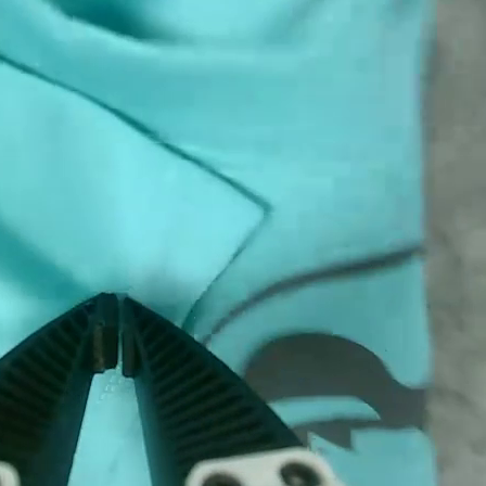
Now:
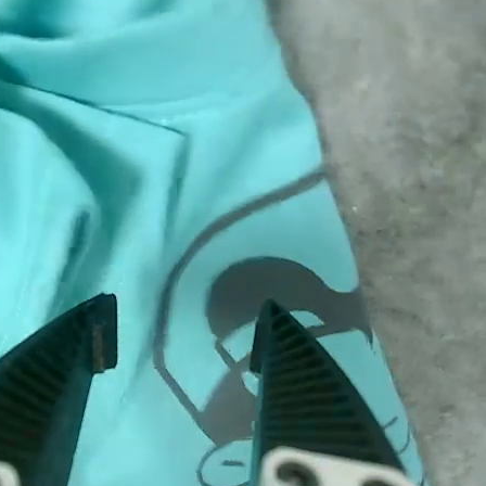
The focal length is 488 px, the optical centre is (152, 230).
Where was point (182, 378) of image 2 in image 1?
hidden
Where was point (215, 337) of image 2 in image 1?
hidden
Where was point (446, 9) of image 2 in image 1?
out of view
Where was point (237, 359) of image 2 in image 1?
hidden
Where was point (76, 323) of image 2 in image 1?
on the gripper
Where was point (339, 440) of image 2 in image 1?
on the gripper
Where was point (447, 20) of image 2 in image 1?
out of view
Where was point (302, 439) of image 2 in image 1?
on the gripper
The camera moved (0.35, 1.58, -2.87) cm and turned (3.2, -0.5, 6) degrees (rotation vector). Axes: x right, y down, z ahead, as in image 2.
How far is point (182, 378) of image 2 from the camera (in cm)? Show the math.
Same point in image 1: hidden, so can't triangulate
Estimated depth ≈ 16.5 cm
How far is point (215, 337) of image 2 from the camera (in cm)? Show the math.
Same point in image 1: hidden, so can't triangulate
Estimated depth ≈ 15.8 cm
